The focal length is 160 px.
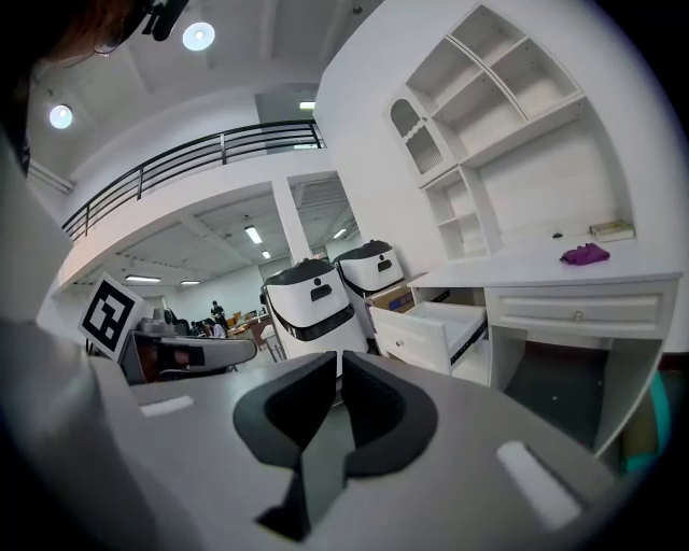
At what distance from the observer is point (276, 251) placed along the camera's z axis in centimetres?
509.9

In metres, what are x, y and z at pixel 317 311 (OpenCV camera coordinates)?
(-0.167, 0.247, 1.024)

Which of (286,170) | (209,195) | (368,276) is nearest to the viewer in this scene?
(368,276)

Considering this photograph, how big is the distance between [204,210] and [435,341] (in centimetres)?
284.2

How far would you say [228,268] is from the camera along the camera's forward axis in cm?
462.5

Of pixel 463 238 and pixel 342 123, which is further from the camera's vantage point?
pixel 342 123

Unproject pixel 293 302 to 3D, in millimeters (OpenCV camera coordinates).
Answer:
(-312, 187, 990)

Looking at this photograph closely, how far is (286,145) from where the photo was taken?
6.968 feet

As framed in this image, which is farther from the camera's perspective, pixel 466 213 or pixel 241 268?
pixel 241 268

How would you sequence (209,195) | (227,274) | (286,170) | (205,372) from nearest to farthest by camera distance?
(205,372), (209,195), (286,170), (227,274)

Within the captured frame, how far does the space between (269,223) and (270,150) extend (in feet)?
5.83

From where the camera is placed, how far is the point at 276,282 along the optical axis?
1035 millimetres

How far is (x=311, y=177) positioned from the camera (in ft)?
7.08

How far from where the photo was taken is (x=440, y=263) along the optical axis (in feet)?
3.87

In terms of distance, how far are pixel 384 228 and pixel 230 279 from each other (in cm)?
511.0

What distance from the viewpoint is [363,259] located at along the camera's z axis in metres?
1.35

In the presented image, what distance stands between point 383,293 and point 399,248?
0.70 metres

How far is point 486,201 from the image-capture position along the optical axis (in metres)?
0.69

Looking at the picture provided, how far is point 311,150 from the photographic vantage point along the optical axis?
80.34 inches

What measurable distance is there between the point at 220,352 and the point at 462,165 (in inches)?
42.70

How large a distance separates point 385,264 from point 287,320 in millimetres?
918

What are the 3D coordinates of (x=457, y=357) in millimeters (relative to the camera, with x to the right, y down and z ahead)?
(341, 254, 396)

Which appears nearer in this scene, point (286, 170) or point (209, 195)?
point (209, 195)
